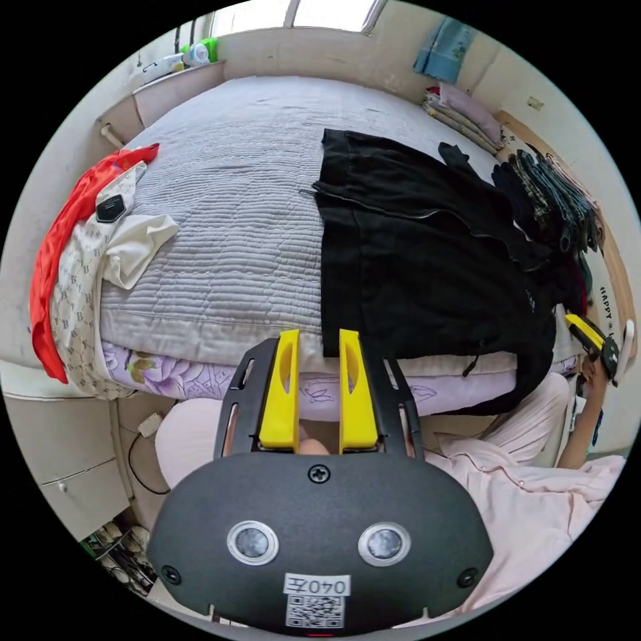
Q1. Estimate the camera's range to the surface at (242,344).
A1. The surface at (242,344) is at a depth of 20.6 centimeters.

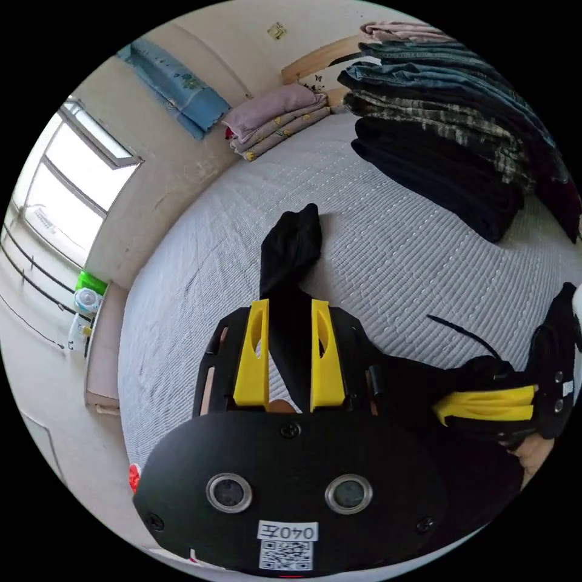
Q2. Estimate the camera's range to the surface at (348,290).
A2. The surface at (348,290) is at a depth of 28.4 centimeters.

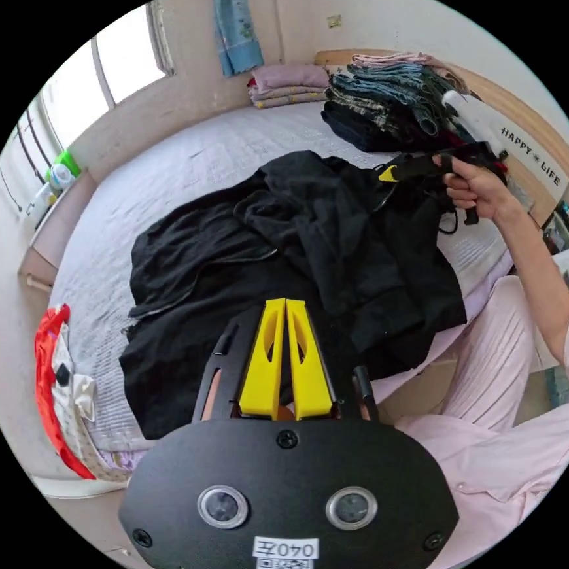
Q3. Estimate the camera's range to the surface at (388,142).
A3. The surface at (388,142) is at a depth of 55.2 centimeters.

